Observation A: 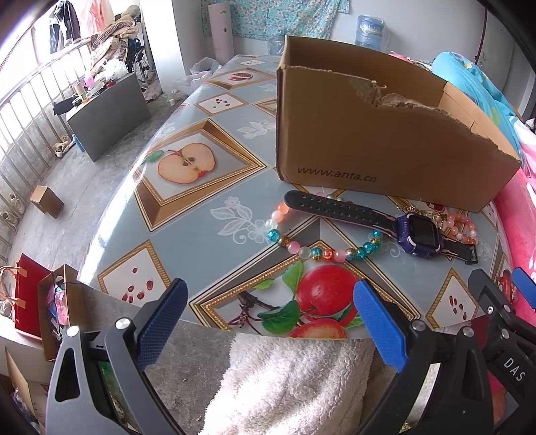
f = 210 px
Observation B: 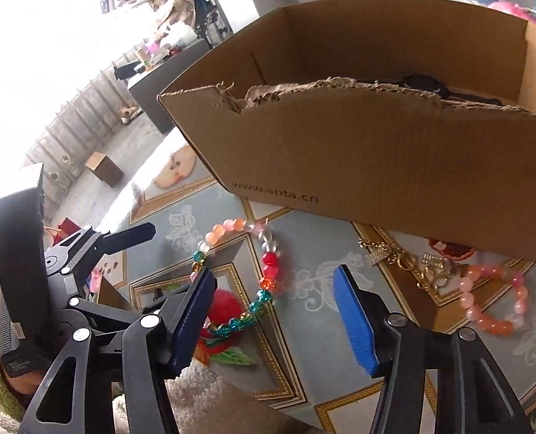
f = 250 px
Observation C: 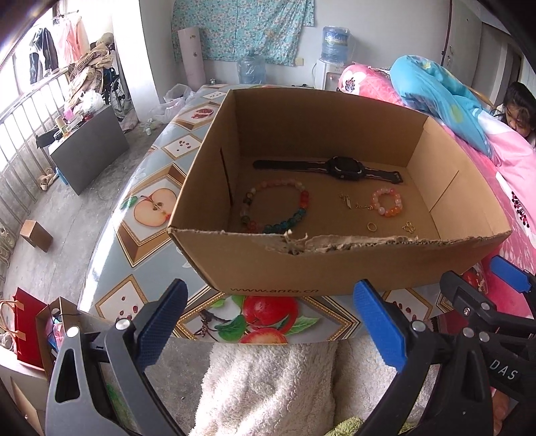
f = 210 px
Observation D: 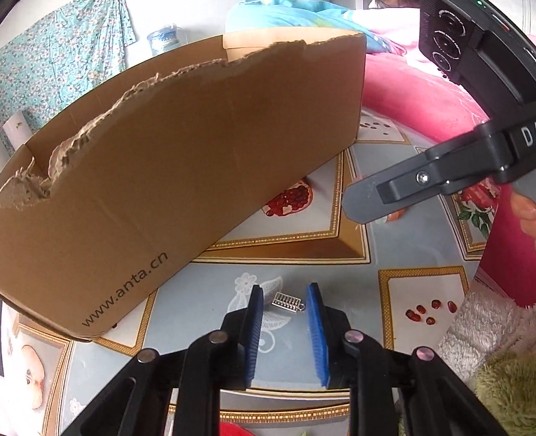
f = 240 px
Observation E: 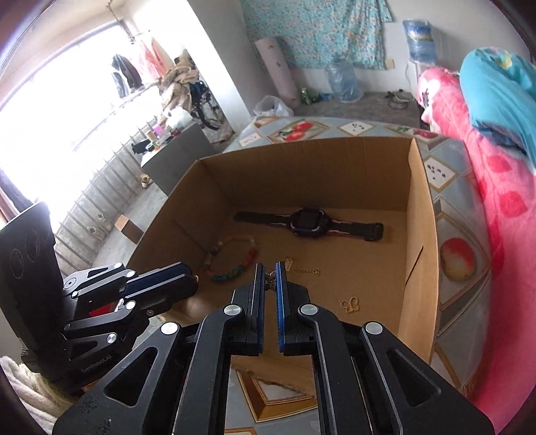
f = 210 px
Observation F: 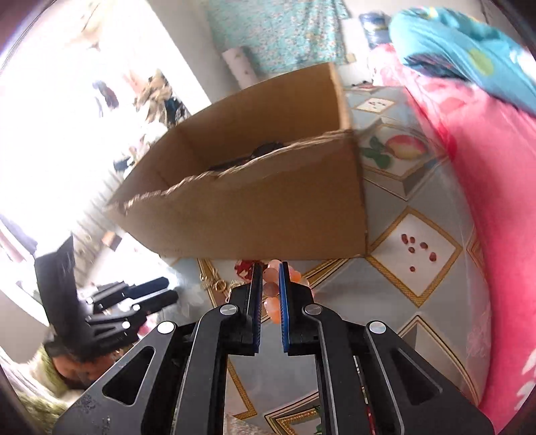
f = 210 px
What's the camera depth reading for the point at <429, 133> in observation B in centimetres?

7.2 cm

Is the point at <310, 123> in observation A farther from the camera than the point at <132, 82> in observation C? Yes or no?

no

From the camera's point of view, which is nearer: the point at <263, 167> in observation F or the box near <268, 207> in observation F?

the point at <263, 167> in observation F

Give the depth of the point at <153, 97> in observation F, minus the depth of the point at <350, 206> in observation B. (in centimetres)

145.4 cm

